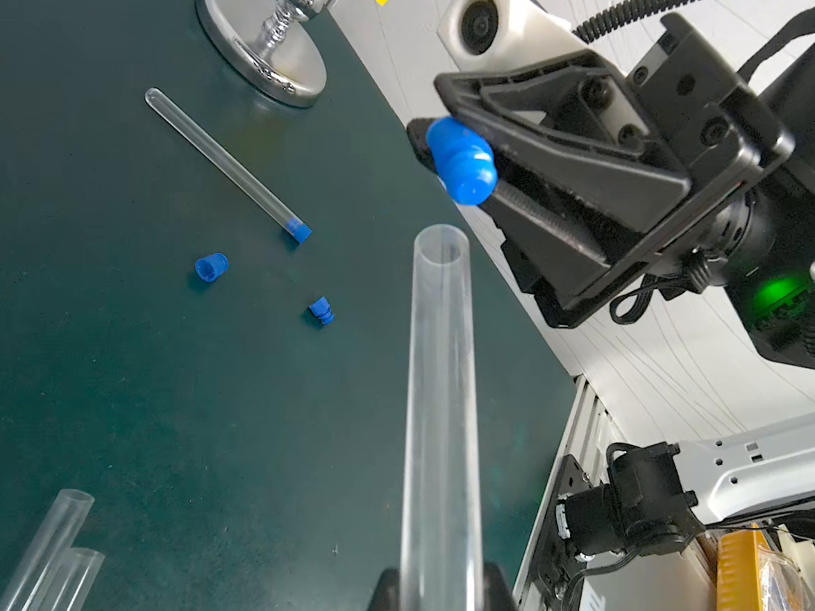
What would the stopper measure tip to tip? Use a full sentence.
=> Measured along its longest side, the stopper is about 2.6 cm.
Set the gripper width for the stopper: how wide is it? Use a full sentence.
=> For the stopper, the width is 1.6 cm.
What's the camera depth reading for the chrome stand? Use a full sentence.
=> From the viewpoint of this photo, the chrome stand is 50.4 cm away.
